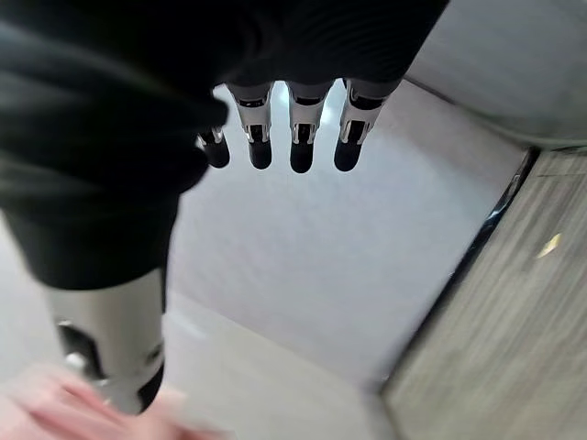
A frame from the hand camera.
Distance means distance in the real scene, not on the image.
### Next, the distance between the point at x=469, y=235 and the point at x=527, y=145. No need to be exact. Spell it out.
fifteen inches

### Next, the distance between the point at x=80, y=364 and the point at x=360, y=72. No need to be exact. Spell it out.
five inches

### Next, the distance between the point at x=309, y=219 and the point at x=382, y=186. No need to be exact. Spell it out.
twelve inches

